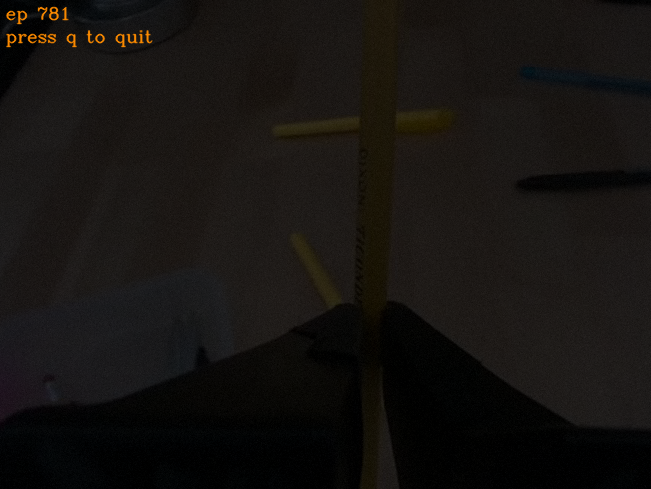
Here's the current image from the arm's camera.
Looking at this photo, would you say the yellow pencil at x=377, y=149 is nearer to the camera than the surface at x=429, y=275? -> Yes.
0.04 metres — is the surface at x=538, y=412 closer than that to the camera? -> No.
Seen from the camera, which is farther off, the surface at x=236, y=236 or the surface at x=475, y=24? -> The surface at x=475, y=24.
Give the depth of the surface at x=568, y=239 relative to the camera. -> Approx. 0.299 metres.
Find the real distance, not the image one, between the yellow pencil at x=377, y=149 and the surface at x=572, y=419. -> Approx. 0.213 metres.
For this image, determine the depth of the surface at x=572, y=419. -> Approx. 0.240 metres.
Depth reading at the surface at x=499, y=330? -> Approx. 0.270 metres.
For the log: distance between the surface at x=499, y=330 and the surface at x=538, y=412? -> Approx. 0.219 metres.
